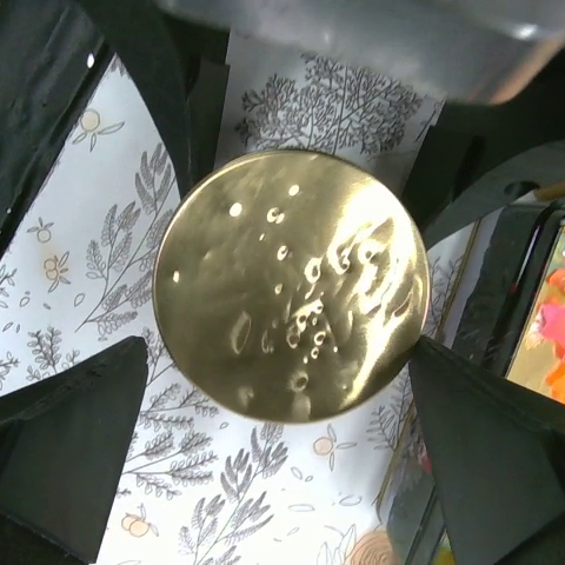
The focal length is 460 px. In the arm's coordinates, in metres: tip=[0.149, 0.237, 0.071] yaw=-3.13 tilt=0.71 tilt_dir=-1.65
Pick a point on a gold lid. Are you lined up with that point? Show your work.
Gold lid: pixel (293, 285)
Spot straight below the gripper: (277, 347)
Error right in the image ≈ 0.003 m
Error up in the image ≈ 0.022 m
Image right, in the arm's axes = (cos(yaw), sin(yaw)) = (cos(-3.13), sin(-3.13)) = (-1.000, -0.012)
Image up, in the arm's axes = (-sin(yaw), cos(yaw)) = (0.012, -1.000)
Move = error right × image right + error up × image up = 0.003 × (-1.000, -0.012) + 0.022 × (0.012, -1.000) = (-0.003, -0.022) m
Goal = tip + move = (0.149, 0.237) + (-0.003, -0.022) = (0.146, 0.215) m
Length of the move = √((-0.003)² + (-0.022)²) = 0.022 m
Lined up (within 0.02 m)? 0.022 ≥ 0.02, so no
